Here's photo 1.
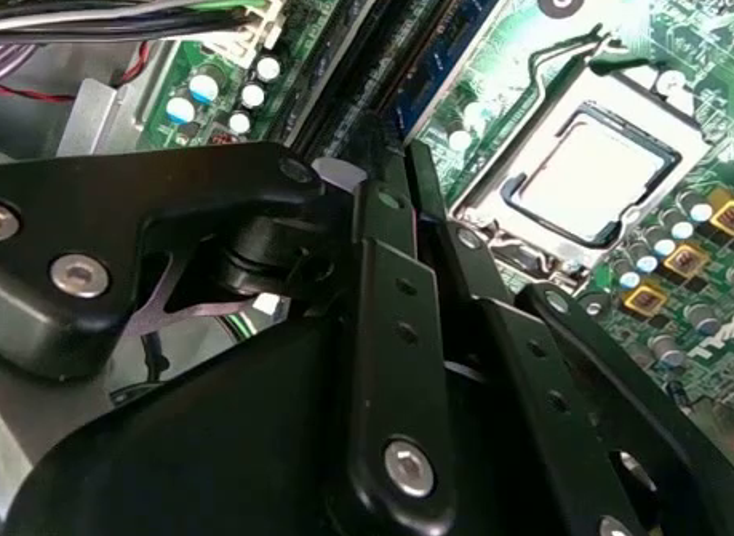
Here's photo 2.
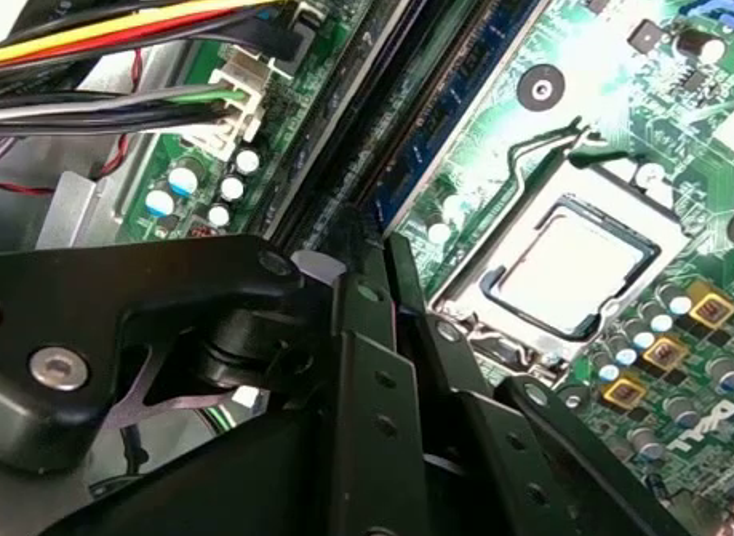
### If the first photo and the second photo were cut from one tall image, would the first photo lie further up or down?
down

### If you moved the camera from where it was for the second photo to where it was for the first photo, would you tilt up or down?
down

